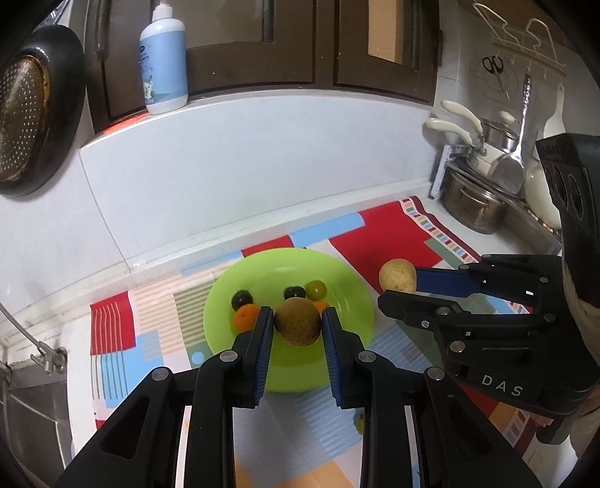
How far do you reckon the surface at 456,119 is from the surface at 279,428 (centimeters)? ~73.8 centimeters
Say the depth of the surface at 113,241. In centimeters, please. ~25.8 centimeters
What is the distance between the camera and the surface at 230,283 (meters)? ~0.315 meters
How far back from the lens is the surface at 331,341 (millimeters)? ~98 millimeters
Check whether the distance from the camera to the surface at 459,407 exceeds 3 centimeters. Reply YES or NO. YES
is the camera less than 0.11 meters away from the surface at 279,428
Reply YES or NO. NO
